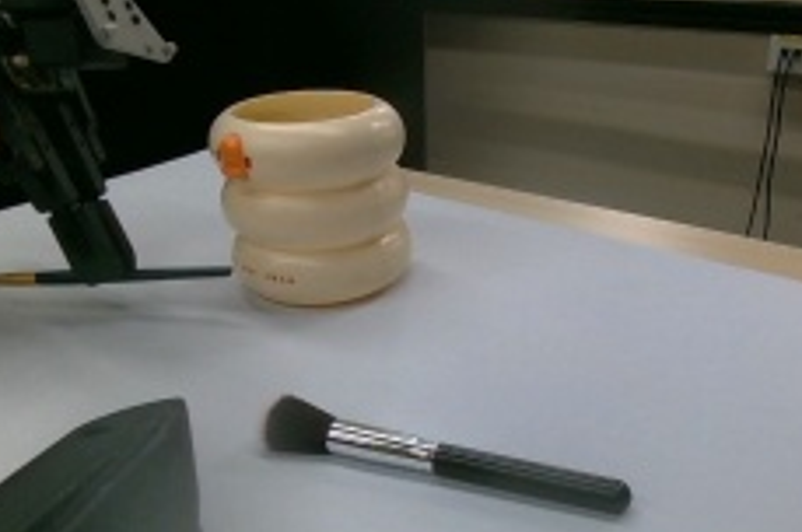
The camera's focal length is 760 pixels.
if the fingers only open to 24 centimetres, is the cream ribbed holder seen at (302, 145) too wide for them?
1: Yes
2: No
2: No
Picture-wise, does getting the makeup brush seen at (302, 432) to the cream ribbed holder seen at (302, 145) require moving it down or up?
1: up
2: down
1: up
